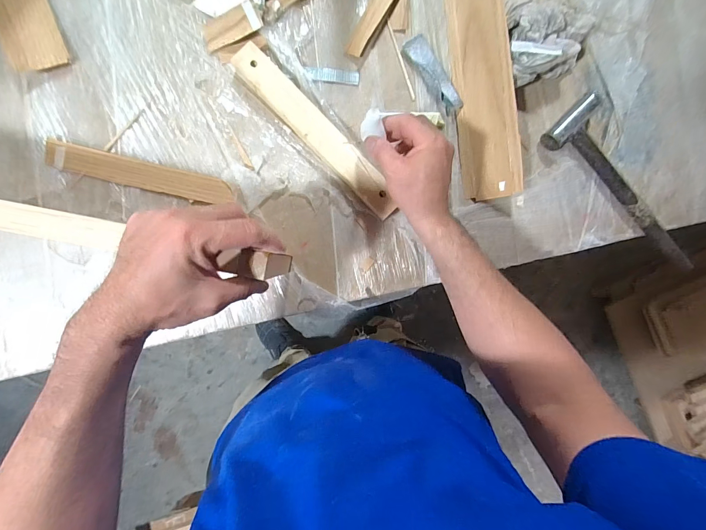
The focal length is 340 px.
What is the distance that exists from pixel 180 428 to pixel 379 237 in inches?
48.63

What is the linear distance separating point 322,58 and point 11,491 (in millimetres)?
546

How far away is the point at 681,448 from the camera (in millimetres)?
1195

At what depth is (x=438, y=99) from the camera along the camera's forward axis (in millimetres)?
490

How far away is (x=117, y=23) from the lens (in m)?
0.460

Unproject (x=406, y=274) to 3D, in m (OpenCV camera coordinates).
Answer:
(0.077, 0.014, 0.495)

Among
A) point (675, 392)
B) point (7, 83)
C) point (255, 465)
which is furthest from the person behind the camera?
point (675, 392)

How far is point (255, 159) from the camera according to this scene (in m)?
0.476

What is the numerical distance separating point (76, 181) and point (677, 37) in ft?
2.998

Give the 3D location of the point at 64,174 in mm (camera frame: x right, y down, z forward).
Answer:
(-387, -121, 456)

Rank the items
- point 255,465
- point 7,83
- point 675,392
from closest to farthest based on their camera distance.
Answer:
1. point 255,465
2. point 7,83
3. point 675,392

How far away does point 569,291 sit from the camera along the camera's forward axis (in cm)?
135.8

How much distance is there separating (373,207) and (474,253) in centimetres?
15.9

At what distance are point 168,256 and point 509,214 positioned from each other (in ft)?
1.475

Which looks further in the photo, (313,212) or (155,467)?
(155,467)

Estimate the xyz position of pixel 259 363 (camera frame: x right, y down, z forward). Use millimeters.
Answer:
(-351, 368, 1276)

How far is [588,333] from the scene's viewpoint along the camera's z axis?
137.1 cm

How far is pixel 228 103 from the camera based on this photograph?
0.472 m

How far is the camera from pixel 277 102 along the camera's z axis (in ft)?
1.492

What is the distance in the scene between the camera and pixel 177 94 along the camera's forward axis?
468mm

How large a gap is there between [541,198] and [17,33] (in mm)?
738

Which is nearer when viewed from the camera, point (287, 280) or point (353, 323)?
point (287, 280)
